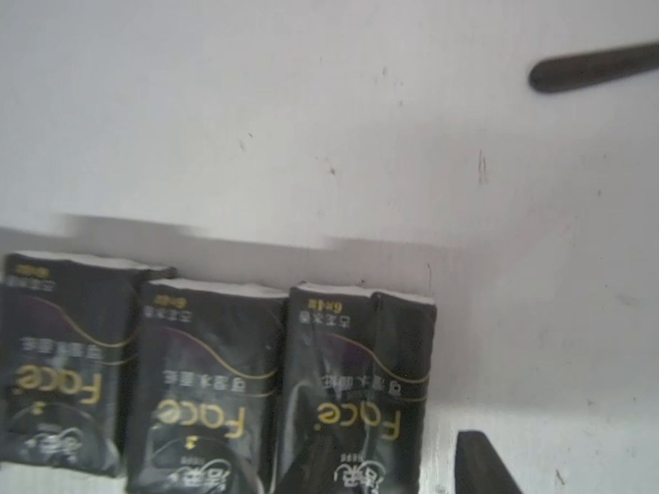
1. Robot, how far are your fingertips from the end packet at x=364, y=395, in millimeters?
14 mm.
